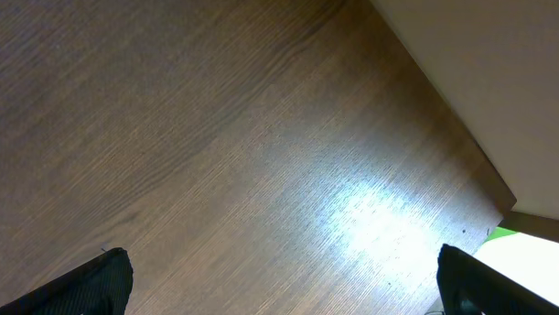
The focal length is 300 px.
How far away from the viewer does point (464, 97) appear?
0.381 metres

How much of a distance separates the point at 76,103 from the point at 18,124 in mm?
56

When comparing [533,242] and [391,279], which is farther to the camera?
[533,242]

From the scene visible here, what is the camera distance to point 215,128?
333 millimetres

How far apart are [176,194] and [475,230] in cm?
42.0

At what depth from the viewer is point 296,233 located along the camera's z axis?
1.197 feet

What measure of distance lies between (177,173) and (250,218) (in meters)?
0.098

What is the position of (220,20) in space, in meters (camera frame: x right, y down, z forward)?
(-0.065, -0.152, 0.328)

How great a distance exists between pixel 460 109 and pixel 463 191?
0.388 ft

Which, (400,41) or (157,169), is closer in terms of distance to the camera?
(157,169)

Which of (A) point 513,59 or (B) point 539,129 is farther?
(B) point 539,129

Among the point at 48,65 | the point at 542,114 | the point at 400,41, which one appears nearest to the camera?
the point at 48,65

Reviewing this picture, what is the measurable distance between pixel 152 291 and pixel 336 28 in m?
0.374

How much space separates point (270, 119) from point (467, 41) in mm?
229

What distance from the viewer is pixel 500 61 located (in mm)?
308

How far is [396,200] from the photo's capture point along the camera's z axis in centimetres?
39.9

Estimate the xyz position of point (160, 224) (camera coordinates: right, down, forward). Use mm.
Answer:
(-131, 74, 323)

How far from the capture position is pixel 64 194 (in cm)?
29.7

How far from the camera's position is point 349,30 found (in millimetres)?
368

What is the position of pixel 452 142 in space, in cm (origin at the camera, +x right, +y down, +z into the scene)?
(24.1, -2.1, 41.8)

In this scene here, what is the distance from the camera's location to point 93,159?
30.2 cm

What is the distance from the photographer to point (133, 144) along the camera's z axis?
311mm

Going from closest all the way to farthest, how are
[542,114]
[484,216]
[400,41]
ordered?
1. [542,114]
2. [400,41]
3. [484,216]
